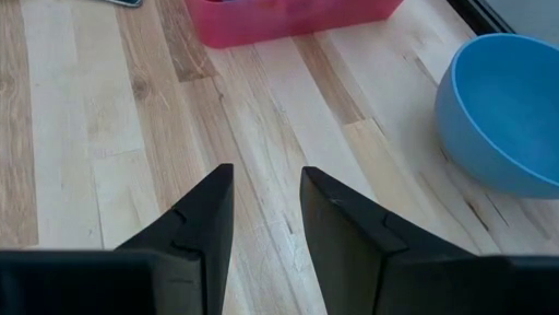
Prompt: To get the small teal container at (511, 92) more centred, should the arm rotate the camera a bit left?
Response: No.

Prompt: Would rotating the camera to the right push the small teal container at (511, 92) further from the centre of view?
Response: No.

